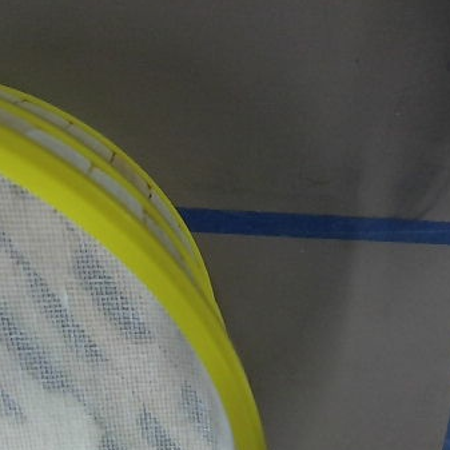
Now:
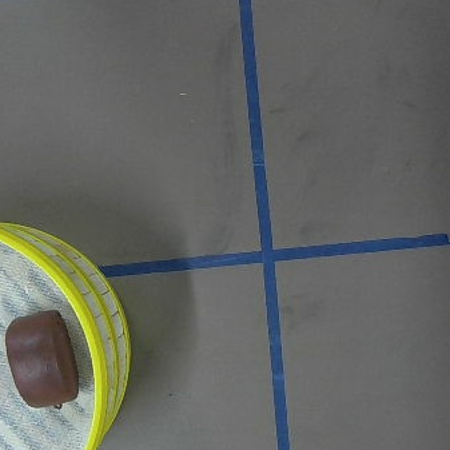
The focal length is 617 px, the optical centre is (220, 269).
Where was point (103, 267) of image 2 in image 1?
[186, 211]
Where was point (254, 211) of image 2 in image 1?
out of view
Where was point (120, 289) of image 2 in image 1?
[213, 256]
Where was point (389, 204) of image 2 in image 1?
out of view
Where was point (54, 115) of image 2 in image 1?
out of view
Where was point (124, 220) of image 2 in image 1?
[247, 122]
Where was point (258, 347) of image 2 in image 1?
[435, 392]
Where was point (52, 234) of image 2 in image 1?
[89, 124]
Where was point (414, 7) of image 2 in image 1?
out of view
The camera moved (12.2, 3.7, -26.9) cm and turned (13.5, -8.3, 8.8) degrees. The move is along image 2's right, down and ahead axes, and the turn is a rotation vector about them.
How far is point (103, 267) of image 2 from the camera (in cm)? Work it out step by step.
Same point in image 1: (186, 211)
Lens distortion: small
Corrected for the turn = (186, 211) rotated by (-13.5, 8.3, -8.8) degrees = (278, 356)
Parallax in x = 278 − 103 = 175 px
Pixels from centre = 278 − 220 = 58 px
Depth = (focal length × move right − pixels from centre × move ahead) / parallax = (617 × 12.2 − 58 × (-26.9)) / 175 = (7527.4 − (-1560.2)) / 175 = 9087.6 / 175 = 51.9 cm
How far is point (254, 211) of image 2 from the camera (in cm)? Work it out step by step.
Same point in image 1: out of view, so can't triangulate
Depth by eye ≈ 51.8 cm
